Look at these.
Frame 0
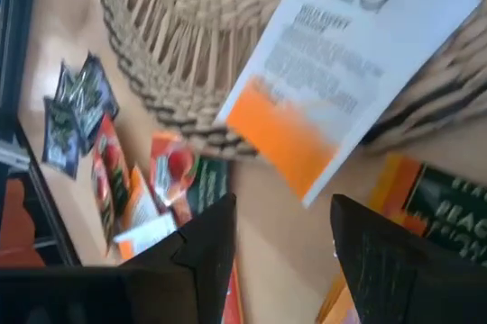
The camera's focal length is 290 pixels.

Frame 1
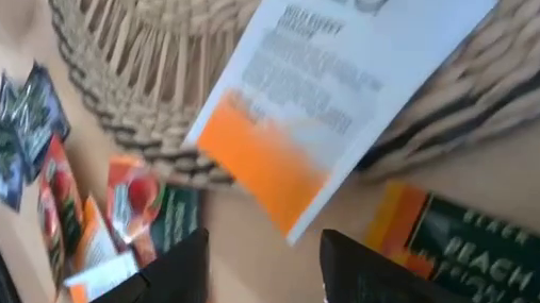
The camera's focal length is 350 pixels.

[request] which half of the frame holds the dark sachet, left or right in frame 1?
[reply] left
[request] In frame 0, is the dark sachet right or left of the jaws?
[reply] left
